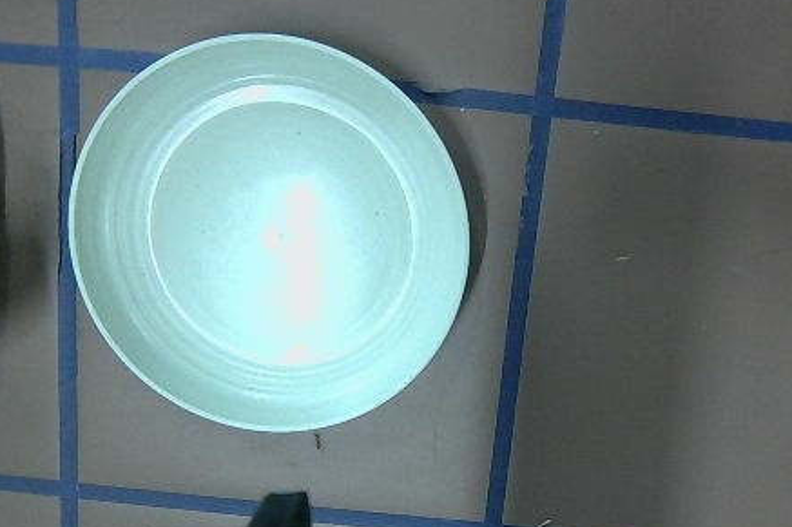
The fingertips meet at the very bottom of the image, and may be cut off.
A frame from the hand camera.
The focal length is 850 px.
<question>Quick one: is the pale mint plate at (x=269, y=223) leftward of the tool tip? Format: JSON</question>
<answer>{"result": true}</answer>
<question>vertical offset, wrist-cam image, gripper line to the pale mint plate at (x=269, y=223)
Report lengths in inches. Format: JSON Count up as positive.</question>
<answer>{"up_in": 0.8}</answer>
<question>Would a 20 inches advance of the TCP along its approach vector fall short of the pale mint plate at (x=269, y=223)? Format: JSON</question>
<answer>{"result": false}</answer>
